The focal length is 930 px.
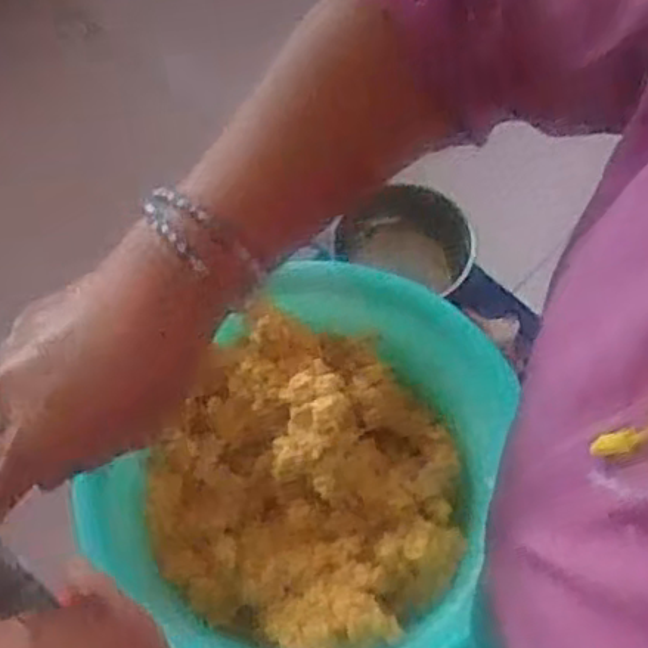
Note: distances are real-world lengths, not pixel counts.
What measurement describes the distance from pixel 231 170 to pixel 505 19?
132mm

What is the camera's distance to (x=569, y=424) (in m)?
0.333

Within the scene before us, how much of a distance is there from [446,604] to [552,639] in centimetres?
60.8

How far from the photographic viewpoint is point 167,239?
40.9 centimetres

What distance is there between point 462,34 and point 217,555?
2.258ft

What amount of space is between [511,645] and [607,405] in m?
0.108

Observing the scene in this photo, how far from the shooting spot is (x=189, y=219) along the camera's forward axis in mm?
410

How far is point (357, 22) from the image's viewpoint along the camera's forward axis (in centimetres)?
41.0

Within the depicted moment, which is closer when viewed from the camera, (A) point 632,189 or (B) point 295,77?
(A) point 632,189

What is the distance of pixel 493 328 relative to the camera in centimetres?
106.3

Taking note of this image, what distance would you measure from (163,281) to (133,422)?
6.3cm

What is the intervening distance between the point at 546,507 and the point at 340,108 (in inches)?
7.56

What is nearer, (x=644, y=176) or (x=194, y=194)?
(x=644, y=176)

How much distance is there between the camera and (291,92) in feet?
1.367

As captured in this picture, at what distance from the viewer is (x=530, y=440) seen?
0.366 meters

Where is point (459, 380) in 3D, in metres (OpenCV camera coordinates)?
(0.146, 0.060, 0.991)

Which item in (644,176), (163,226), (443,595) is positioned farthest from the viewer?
(443,595)

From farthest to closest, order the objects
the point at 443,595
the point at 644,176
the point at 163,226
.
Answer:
the point at 443,595, the point at 163,226, the point at 644,176

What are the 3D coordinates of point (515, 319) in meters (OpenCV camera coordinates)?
(0.228, -0.005, 1.095)

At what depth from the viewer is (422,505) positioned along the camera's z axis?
3.143 feet

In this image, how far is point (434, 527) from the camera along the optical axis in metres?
0.948

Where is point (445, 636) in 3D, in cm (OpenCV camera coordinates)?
(11.3, 29.4, 85.9)

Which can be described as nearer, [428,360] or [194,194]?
[194,194]
